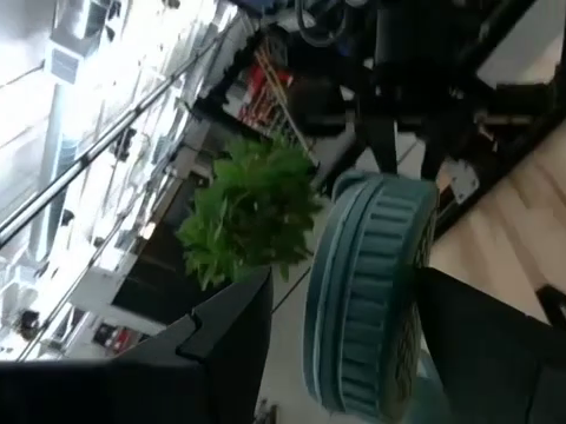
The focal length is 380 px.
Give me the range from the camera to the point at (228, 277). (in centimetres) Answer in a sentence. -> In this image, the depth of the point at (228, 277) is roughly 55.4 centimetres.
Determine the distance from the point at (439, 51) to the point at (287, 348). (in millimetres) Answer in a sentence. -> The estimated distance from the point at (287, 348) to the point at (439, 51) is 3335 millimetres.
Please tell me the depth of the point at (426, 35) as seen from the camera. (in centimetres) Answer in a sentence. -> The distance between the lens and the point at (426, 35) is 24.5 centimetres.
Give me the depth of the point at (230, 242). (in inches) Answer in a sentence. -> Relative to the camera, the point at (230, 242) sits at a depth of 19.7 inches.
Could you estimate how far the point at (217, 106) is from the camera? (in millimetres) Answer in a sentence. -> From the viewpoint of this photo, the point at (217, 106) is 1061 millimetres away.
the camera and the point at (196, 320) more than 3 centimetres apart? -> Yes.
